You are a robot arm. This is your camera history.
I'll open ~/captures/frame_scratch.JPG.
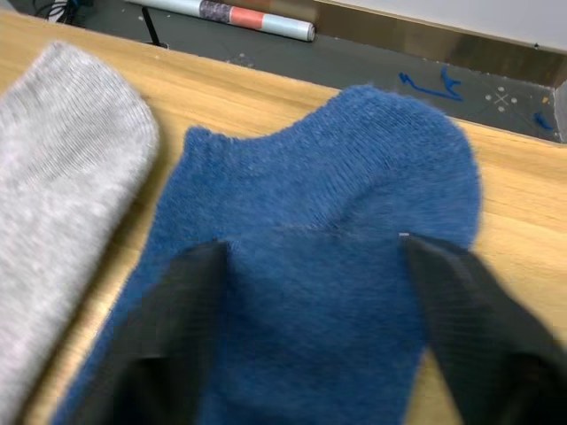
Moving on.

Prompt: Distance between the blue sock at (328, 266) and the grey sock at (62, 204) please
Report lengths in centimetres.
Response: I get 9.7cm.

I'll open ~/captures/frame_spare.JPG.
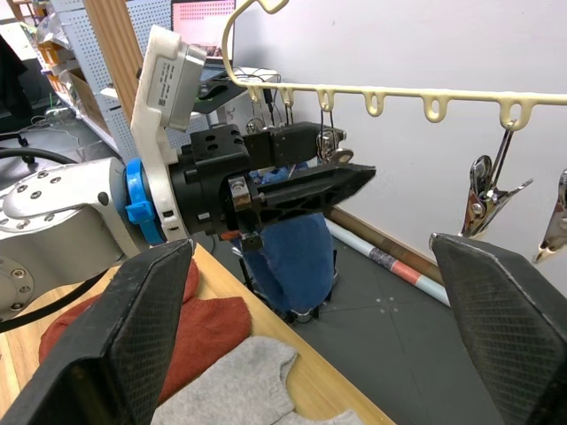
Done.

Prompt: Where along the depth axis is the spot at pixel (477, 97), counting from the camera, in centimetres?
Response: It's roughly 15.9cm from the lens.

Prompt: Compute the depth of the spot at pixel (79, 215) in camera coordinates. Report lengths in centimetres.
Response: Its depth is about 16.8cm.

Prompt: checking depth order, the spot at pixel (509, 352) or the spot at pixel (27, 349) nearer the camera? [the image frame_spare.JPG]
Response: The spot at pixel (509, 352).

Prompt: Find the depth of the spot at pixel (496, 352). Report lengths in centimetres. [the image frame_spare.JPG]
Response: 7.5cm or so.

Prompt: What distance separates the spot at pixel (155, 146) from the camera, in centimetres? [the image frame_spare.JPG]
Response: Its depth is about 17.1cm.

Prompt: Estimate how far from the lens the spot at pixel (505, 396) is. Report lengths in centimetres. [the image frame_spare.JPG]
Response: Roughly 7.1cm from the viewpoint.

